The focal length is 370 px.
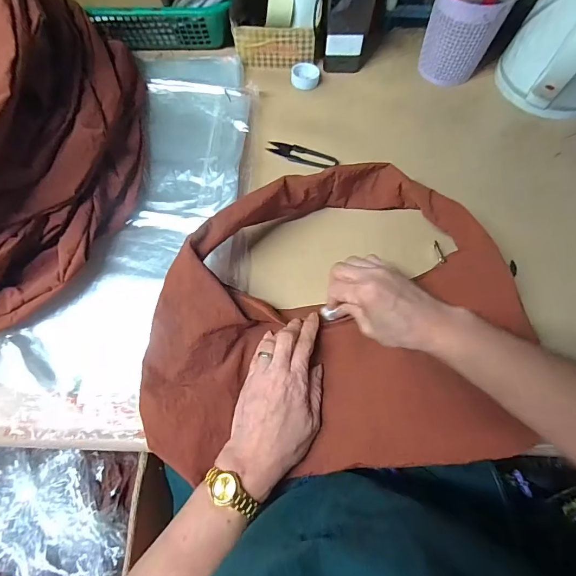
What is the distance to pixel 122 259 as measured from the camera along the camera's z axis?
0.43 m

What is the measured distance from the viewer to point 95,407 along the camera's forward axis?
0.39 m

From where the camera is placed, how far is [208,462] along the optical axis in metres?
0.35

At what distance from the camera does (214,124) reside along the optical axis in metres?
0.50

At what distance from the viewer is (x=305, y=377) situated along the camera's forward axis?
364 mm

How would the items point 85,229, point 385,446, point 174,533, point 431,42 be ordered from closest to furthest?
point 174,533 < point 385,446 < point 85,229 < point 431,42

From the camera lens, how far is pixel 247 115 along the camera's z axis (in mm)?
506

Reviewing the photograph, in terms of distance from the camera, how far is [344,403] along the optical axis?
0.38 m

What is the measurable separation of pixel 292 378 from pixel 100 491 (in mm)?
402

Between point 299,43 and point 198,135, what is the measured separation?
0.21 metres

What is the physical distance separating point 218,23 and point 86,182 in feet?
1.08

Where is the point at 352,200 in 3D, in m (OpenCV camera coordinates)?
(0.082, -0.112, 0.466)

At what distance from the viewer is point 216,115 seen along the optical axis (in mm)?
505

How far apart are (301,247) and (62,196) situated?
28.1cm

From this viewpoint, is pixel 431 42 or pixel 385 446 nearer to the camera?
pixel 385 446

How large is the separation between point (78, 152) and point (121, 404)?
0.27m

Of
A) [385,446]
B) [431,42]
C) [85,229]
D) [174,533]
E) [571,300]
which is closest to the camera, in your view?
[174,533]

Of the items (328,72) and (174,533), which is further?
(328,72)

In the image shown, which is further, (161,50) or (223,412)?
(161,50)

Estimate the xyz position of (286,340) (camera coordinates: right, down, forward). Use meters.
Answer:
(-0.002, 0.052, 0.367)

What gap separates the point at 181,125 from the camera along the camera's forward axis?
1.637ft

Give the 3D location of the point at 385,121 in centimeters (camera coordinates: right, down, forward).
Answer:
(14.1, -24.2, 52.6)

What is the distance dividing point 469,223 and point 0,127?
1.569 ft
